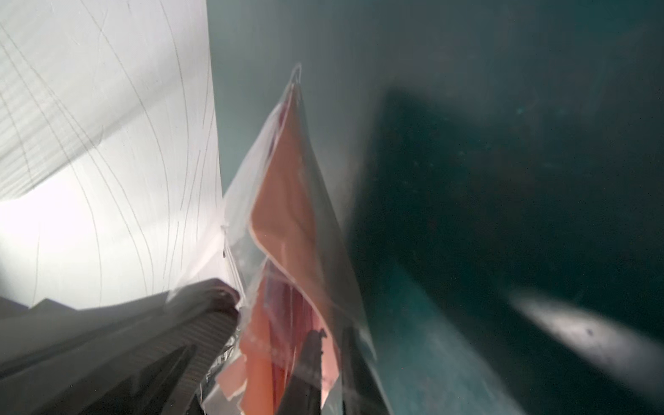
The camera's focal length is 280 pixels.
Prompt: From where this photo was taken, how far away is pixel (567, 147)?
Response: 6.3 cm.

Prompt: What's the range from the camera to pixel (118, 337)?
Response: 7.7 cm.

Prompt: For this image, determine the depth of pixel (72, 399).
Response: 7.1 cm.

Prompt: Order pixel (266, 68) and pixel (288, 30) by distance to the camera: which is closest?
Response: Pixel (288, 30).

